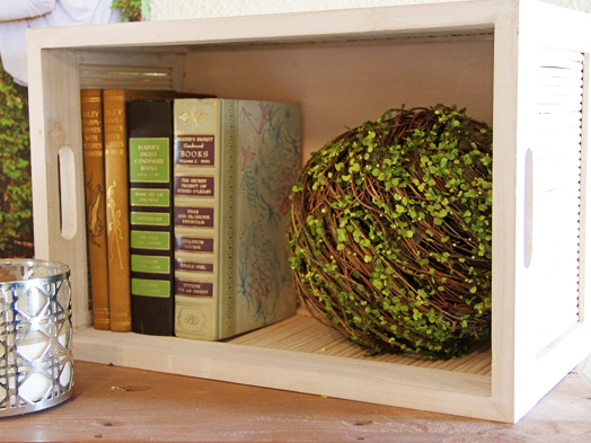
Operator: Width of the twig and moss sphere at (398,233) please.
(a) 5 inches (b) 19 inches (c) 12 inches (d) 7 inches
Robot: d
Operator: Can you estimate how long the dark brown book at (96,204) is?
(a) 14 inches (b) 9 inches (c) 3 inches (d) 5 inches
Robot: b
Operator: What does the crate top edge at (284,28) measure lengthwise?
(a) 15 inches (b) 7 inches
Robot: a
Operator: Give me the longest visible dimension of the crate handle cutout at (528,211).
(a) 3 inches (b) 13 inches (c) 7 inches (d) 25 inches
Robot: a
